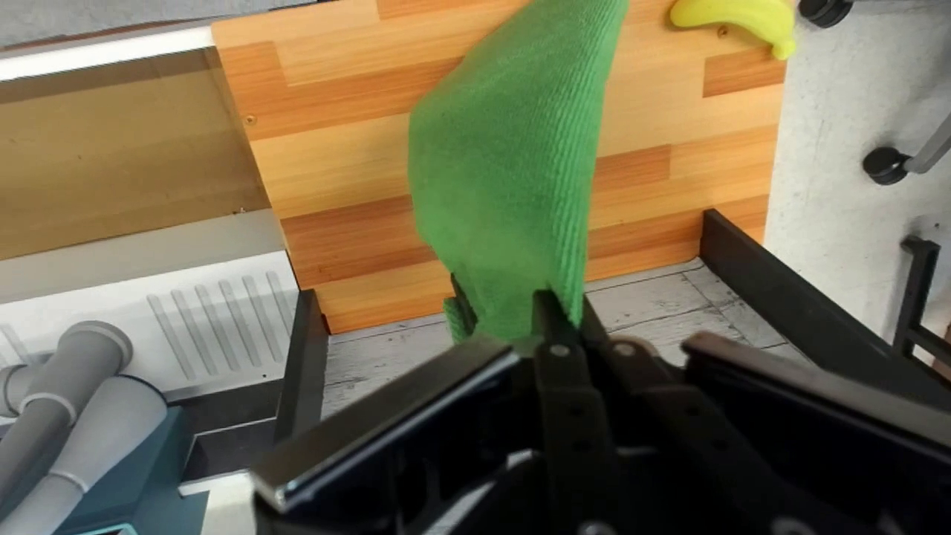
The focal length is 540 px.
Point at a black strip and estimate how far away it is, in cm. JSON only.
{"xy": [810, 320], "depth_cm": 35.2}
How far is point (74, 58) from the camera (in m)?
0.353
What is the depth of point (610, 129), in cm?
41.2
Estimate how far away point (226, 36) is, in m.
0.345
